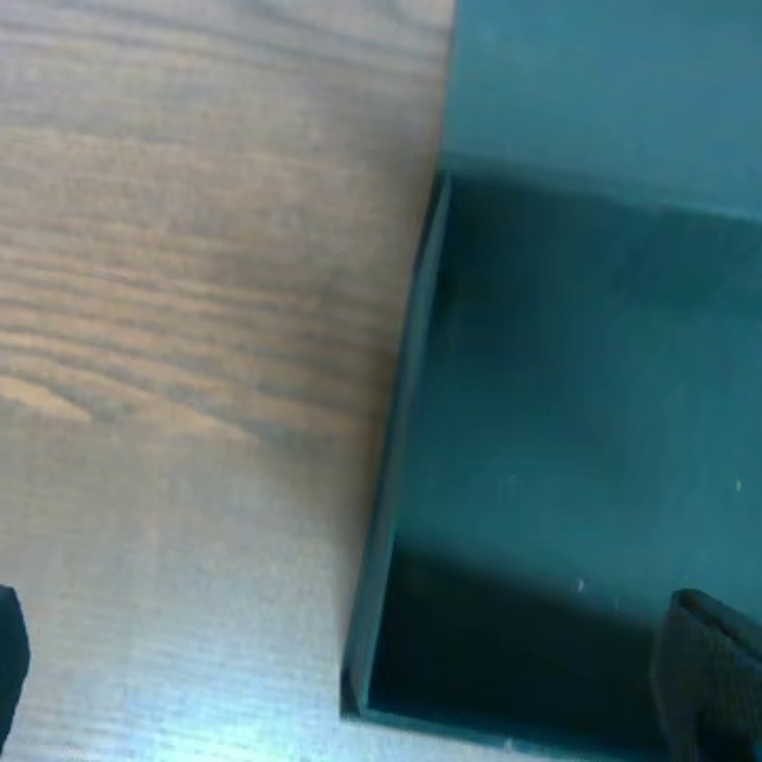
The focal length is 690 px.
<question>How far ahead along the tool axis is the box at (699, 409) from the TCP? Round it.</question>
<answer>The approach-axis offset between the TCP and the box at (699, 409) is 19 cm.</answer>
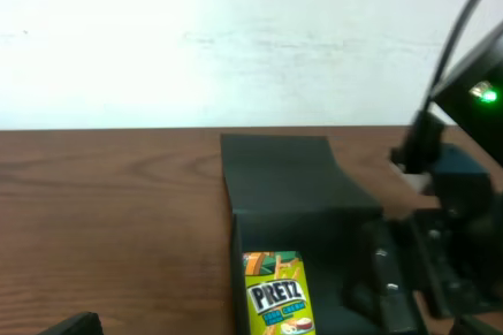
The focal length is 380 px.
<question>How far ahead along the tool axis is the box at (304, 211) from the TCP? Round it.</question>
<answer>The approach-axis offset between the TCP and the box at (304, 211) is 35 cm.</answer>
